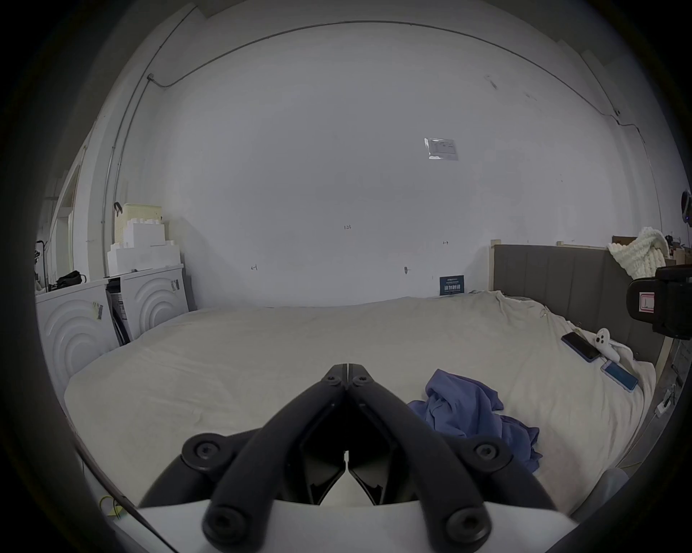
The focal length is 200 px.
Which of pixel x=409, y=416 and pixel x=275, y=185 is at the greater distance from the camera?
pixel x=275, y=185
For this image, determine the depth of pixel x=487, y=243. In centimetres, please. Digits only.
115.4
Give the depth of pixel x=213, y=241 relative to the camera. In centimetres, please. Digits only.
128.2
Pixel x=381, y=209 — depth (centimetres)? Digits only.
118.1
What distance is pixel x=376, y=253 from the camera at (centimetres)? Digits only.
122.0
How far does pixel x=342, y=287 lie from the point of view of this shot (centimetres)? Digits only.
126.0
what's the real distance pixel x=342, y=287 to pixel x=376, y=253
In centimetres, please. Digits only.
29.1
